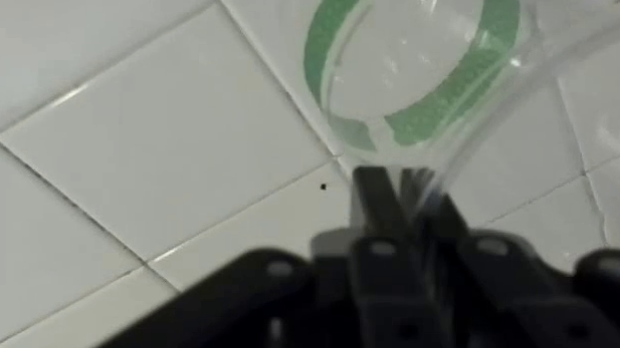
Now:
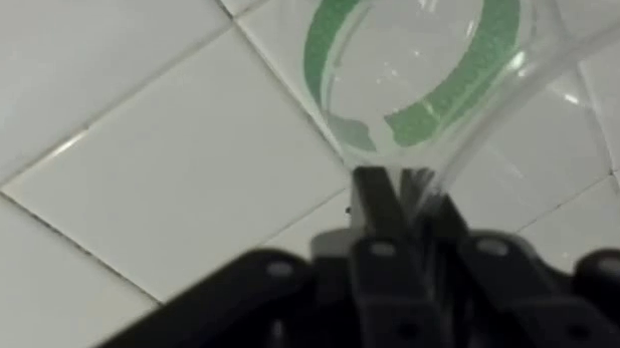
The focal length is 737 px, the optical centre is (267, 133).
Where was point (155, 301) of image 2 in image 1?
[138, 259]
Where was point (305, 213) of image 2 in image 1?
[281, 186]
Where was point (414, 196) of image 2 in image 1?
on the gripper
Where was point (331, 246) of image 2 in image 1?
on the gripper
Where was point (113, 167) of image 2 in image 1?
[101, 127]
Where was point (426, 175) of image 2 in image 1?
on the gripper
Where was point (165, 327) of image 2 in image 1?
on the gripper
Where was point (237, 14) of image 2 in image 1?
out of view
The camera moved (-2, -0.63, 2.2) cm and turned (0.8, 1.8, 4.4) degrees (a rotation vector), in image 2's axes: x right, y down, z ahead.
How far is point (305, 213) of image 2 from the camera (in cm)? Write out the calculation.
Match in image 1: (281, 186)
Lens distortion: small
With the camera's turn undone = (281, 186) rotated by (-0.8, -1.8, -4.4) degrees = (262, 196)
Parallax in x = 262 - 305 = -43 px
Pixels from centre = 262 - 267 = -5 px
Depth = (focal length * move right - pixels from centre * move ahead) / parallax = (737 * (-2) - (-5) * 2.2) / (-43) = (-1474 - (-11)) / (-43) = -1463 / (-43) = 34.0 cm
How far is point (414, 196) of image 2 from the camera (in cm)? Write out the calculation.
Match in image 1: it moves with the camera, so can't triangulate
Depth ≈ 15.5 cm
